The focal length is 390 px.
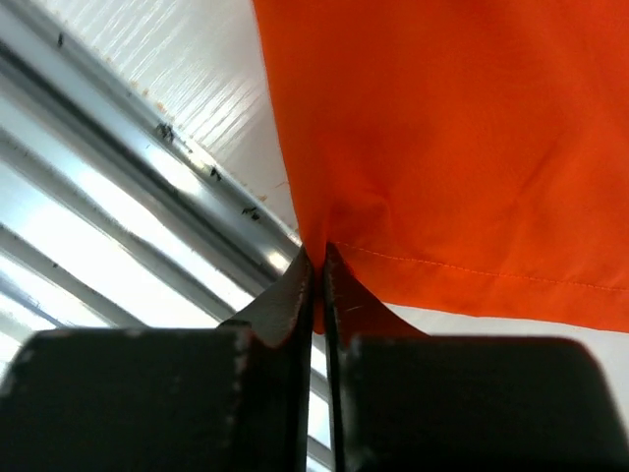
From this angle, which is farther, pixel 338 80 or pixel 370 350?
pixel 338 80

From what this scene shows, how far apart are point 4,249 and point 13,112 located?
1.98 inches

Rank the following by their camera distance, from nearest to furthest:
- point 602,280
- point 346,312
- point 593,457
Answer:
point 593,457
point 346,312
point 602,280

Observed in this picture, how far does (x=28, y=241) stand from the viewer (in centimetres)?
14.0

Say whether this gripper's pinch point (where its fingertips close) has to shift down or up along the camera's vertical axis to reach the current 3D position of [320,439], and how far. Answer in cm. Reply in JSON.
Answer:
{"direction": "down", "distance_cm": 8.2}

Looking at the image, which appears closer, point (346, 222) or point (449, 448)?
point (449, 448)

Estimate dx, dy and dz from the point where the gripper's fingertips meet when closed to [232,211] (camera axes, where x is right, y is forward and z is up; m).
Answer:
(-0.033, 0.001, 0.027)

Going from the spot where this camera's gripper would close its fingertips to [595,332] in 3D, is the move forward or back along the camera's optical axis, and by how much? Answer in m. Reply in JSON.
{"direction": "forward", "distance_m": 0.035}

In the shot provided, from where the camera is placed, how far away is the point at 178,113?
0.129 m

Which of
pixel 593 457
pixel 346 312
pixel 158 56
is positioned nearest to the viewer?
pixel 593 457

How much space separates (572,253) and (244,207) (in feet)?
0.456

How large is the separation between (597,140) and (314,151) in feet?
0.353

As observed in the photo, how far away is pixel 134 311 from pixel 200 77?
9.4 cm

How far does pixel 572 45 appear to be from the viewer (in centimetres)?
12.9

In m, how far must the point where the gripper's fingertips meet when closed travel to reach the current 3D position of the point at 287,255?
0.019

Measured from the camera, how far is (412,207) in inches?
5.70

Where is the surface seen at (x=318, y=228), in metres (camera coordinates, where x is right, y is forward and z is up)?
(0.000, 0.141, 0.004)

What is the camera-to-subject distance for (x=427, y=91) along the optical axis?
0.132 meters

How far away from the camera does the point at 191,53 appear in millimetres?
124

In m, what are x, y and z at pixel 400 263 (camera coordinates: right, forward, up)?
(0.032, 0.153, -0.010)

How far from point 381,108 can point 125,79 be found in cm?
8.5

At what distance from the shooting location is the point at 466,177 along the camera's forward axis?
14.3cm

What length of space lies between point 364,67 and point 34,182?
12.1cm

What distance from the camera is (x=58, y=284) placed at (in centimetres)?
14.7

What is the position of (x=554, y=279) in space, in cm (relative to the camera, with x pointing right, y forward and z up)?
(10.4, 16.8, -1.8)

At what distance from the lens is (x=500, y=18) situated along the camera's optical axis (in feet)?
0.403

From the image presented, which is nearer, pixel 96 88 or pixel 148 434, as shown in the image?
pixel 148 434
